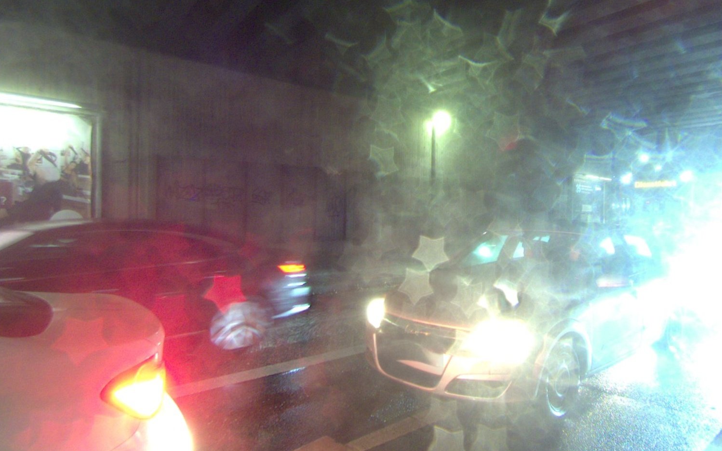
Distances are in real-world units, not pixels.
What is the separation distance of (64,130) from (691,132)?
79.8 feet

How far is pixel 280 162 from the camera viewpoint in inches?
498

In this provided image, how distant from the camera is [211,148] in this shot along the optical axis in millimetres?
11426

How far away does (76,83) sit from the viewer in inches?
378

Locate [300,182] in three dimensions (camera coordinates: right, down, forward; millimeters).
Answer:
(-1643, -1129, 13082)

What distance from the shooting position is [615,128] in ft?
69.2

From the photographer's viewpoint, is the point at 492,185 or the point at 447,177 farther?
the point at 492,185

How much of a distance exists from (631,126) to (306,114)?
15.1 metres

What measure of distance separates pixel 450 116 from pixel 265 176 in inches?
382

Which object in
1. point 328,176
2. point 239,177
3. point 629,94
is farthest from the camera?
point 629,94

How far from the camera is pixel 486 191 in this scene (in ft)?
61.2

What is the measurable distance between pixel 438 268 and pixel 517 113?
49.5ft

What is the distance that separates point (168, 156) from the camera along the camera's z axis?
1081 centimetres

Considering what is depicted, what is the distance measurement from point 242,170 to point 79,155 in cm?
350

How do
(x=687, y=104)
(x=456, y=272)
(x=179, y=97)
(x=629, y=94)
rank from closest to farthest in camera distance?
1. (x=456, y=272)
2. (x=179, y=97)
3. (x=629, y=94)
4. (x=687, y=104)

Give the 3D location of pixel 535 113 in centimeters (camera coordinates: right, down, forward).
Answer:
(687, -421, 1848)

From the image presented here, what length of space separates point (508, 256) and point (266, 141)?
327 inches

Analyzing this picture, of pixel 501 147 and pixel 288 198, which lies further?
pixel 501 147

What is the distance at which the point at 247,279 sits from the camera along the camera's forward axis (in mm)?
5182

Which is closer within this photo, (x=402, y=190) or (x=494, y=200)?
(x=402, y=190)

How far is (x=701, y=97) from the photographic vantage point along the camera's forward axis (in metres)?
15.3

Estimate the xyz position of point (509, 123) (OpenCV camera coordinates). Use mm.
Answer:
(6626, -4389, 21055)

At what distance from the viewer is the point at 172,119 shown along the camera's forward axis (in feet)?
35.5
